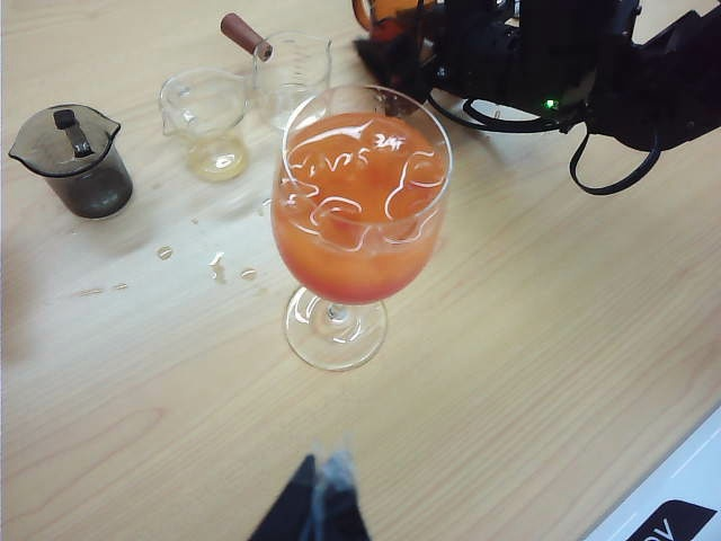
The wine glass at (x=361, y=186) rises 19.5 centimeters from the tabletop.
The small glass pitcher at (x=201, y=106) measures 5.8 centimeters across.
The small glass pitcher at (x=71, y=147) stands 6.2 centimeters high.
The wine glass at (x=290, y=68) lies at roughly 46.4 centimeters from the camera.
